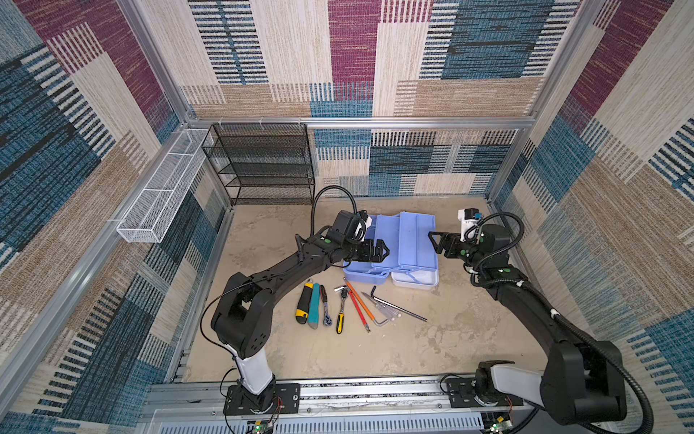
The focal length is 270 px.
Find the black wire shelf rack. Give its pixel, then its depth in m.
(258, 163), 1.124 m
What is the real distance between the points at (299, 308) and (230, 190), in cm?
64.4
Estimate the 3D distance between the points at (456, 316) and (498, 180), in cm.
64.9
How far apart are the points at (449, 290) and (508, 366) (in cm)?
33.6
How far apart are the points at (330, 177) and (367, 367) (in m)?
0.75
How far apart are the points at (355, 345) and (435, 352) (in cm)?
24.3
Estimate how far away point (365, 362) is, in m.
0.81
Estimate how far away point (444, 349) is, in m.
0.83
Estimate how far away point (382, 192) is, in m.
1.26
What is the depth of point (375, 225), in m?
1.01
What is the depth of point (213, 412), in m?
0.73
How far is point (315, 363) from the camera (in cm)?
80.9
